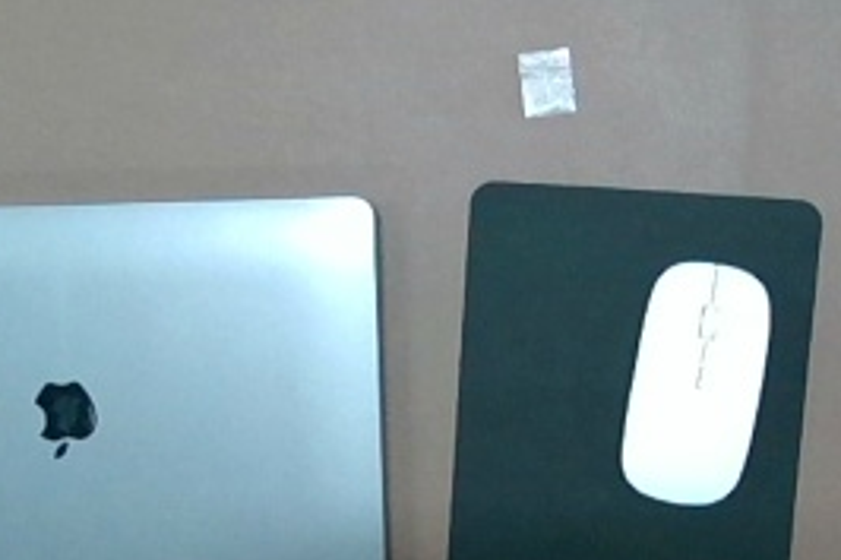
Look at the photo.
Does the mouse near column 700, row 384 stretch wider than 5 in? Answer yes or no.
No.
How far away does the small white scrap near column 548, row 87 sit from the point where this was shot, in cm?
57 cm.
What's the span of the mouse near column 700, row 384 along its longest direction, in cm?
11 cm.
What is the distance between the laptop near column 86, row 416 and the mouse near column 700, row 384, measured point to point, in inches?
12 in.
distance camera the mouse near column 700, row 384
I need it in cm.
58 cm.
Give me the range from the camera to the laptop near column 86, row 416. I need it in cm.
60 cm.
